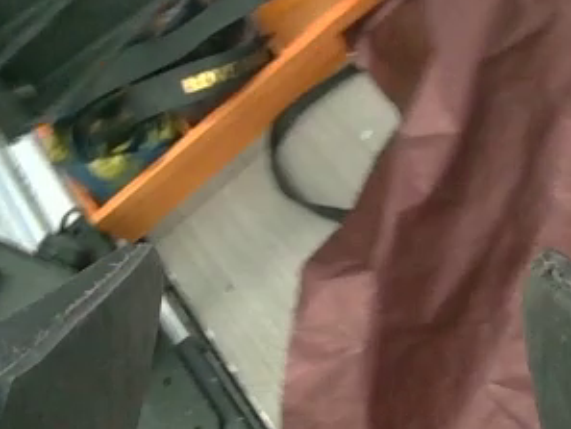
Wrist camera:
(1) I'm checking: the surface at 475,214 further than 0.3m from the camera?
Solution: Yes.
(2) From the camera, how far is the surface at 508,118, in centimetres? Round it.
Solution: 49cm.
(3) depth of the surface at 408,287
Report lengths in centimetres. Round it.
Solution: 47cm.
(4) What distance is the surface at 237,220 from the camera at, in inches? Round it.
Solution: 23in.
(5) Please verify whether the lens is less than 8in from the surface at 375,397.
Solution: No.
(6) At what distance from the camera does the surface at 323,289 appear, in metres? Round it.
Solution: 0.46m.
